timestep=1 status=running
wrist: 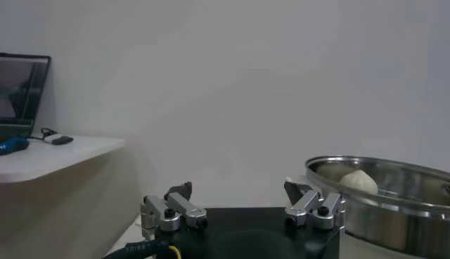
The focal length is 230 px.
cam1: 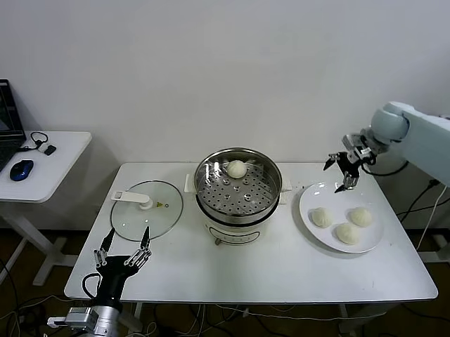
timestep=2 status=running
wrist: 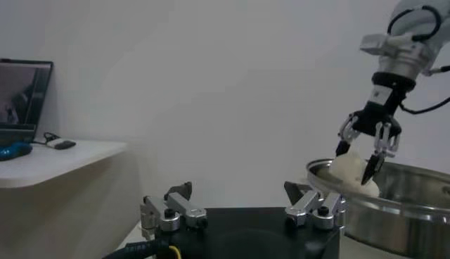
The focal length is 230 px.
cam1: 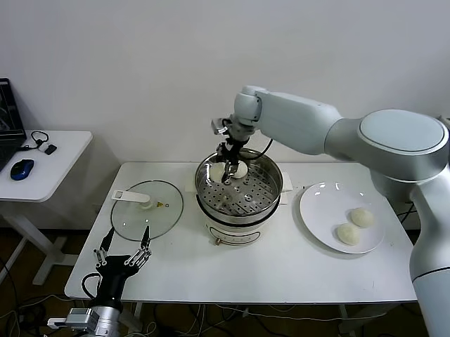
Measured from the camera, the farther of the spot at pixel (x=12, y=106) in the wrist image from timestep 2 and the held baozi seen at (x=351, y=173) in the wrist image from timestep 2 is the spot at pixel (x=12, y=106) in the wrist image from timestep 2.
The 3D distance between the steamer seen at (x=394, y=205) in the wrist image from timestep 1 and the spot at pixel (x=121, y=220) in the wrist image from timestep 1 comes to 775 mm.
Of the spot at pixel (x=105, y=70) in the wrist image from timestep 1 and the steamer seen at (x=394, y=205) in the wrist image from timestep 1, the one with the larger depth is the spot at pixel (x=105, y=70) in the wrist image from timestep 1.
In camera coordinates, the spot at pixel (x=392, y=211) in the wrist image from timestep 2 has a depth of 309 mm.
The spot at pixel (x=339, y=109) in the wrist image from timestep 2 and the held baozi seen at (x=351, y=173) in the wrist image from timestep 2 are 318 mm apart.
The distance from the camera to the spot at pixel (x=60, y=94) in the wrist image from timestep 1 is 738 mm.
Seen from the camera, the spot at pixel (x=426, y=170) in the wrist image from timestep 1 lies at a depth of 487 mm.
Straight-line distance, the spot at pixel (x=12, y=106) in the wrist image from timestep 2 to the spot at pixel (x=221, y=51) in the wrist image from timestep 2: 660 mm.
